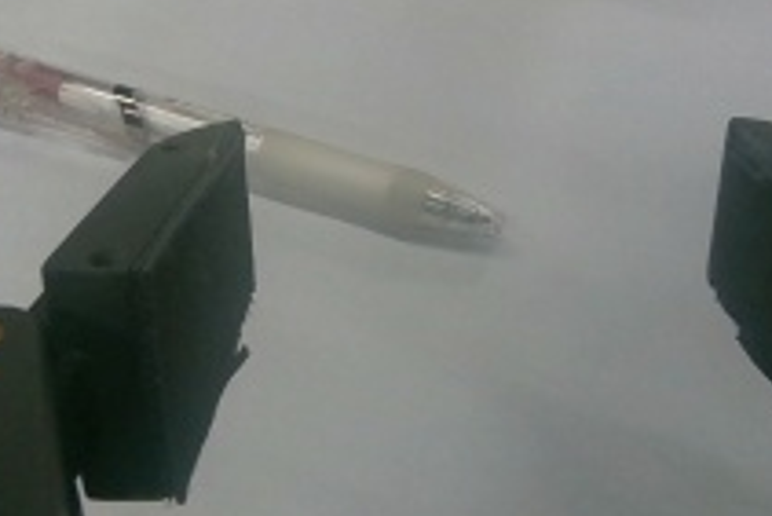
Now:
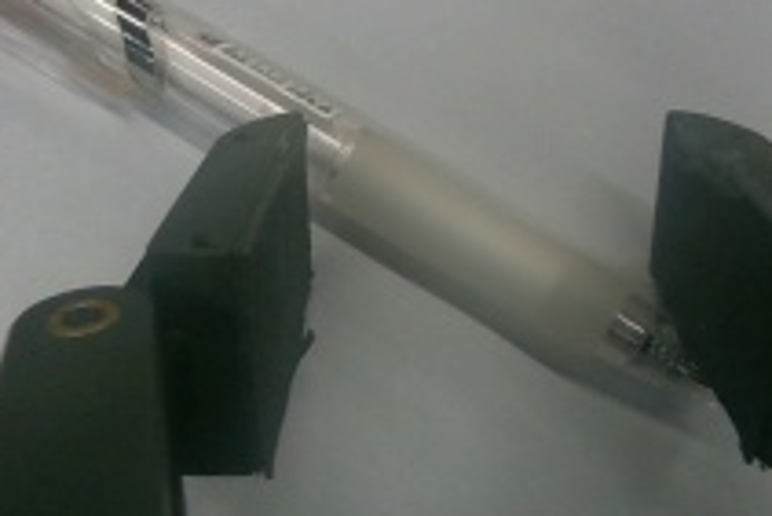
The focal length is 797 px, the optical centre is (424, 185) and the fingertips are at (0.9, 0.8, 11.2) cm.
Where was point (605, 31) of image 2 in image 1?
[422, 59]
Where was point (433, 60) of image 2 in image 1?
[314, 92]
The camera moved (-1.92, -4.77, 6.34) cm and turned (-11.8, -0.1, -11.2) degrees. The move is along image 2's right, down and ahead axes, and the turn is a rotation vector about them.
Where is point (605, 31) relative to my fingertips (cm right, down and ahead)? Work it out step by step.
Same point in image 1: (422, 59)
Lens distortion: small
Without the rotation = (422, 59) rotated by (11.8, 0.1, 11.2) degrees = (466, -114)
Shift in y = -114 - 31 = -145 px
Pixels from centre = -114 - 185 = -299 px
Depth = (focal length · move down - pixels from centre · move ahead) / shift = (797 · (-4.77) - (-299) · 6.34) / (-145) = (-3801.69 - (-1895.66)) / (-145) = -1906.03 / (-145) = 13.1 cm
Right of the camera = (x - centre x) · depth / focal length = (605 - 424) · 13.1 / 797 = 3.0 cm
Down from the camera = (y - centre y) · depth / focal length = (31 - 185) · 13.1 / 797 = -2.5 cm
From the fingertips = (right, down, depth) - fingertips = (3.0, -2.5, 13.1) - (0.9, 0.8, 11.2) = (2.1, -3.3, 1.9) cm
Between the fingers? no
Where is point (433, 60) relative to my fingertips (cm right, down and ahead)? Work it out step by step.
Same point in image 1: (314, 92)
Lens distortion: small
Without the rotation = (314, 92) rotated by (11.8, 0.1, 11.2) degrees = (348, -101)
Shift in y = -101 - 60 = -161 px
Pixels from centre = -101 - 185 = -286 px
Depth = (focal length · move down - pixels from centre · move ahead) / shift = (797 · (-4.77) - (-286) · 6.34) / (-161) = (-3801.69 - (-1813.24)) / (-161) = -1988.45 / (-161) = 12.4 cm
Right of the camera = (x - centre x) · depth / focal length = (433 - 424) · 12.4 / 797 = 0.1 cm
Down from the camera = (y - centre y) · depth / focal length = (60 - 185) · 12.4 / 797 = -1.9 cm
From the fingertips = (right, down, depth) - fingertips = (0.1, -1.9, 12.4) - (0.9, 0.8, 11.2) = (-0.8, -2.7, 1.2) cm
Between the fingers? no
